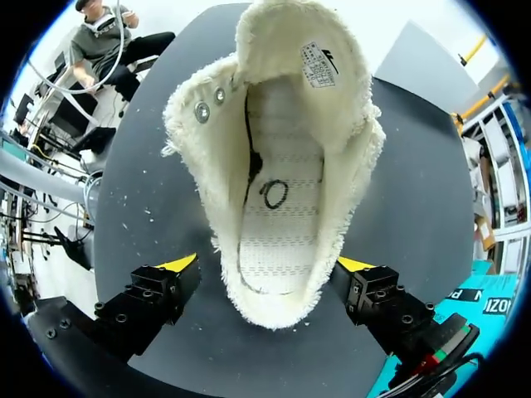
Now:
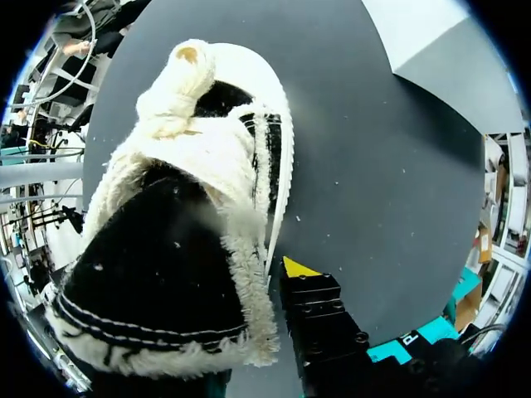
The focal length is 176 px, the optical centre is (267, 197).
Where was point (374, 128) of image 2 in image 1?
hidden
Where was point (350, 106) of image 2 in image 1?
hidden
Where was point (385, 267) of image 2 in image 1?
[413, 201]
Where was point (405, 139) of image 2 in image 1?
[391, 112]
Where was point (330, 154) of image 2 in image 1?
hidden
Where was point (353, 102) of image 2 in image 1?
hidden
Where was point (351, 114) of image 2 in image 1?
hidden
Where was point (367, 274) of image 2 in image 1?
[403, 206]
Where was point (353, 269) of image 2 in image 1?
[392, 201]
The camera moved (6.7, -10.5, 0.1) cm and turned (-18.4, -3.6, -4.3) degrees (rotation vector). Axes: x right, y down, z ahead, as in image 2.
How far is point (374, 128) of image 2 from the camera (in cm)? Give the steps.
Same point in image 1: hidden, so can't triangulate
Depth ≈ 12.9 cm
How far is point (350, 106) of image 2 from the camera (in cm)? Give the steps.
Same point in image 1: hidden, so can't triangulate
Depth ≈ 12.6 cm
